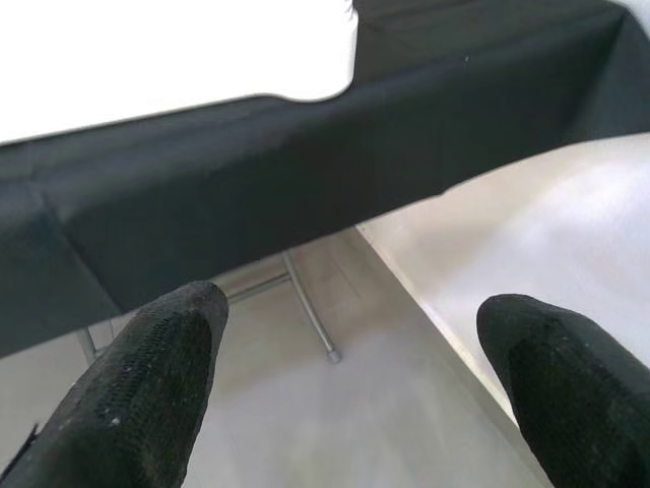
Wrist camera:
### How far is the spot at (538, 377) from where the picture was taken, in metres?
~0.076 m

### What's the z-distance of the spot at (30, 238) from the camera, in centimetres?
~27.5 cm

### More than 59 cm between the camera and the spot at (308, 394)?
yep

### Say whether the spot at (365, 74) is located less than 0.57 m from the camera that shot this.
yep

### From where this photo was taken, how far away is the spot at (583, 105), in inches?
~16.1 in

